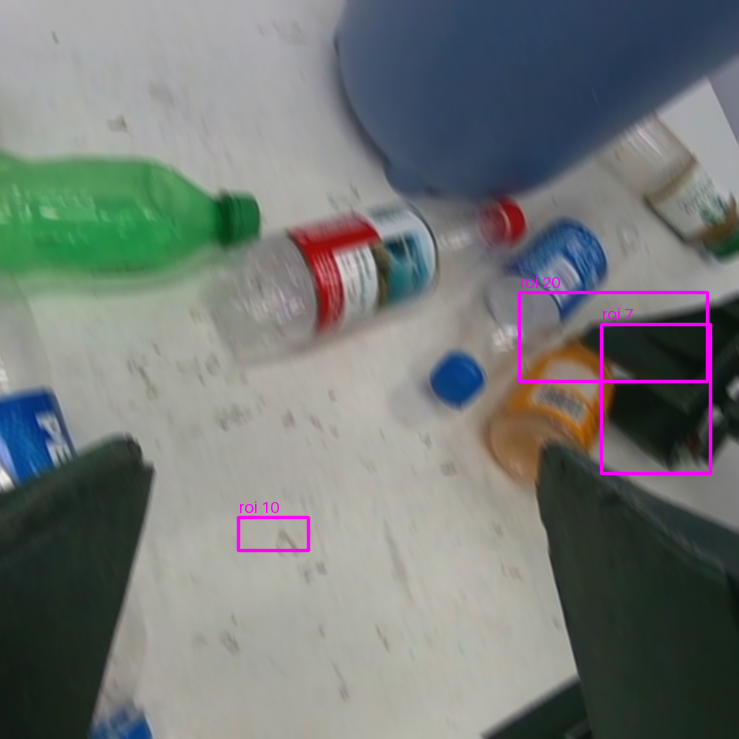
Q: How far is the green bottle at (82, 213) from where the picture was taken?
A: 0.325 meters
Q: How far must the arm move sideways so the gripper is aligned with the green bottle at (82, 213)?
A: Left by 0.134 meters
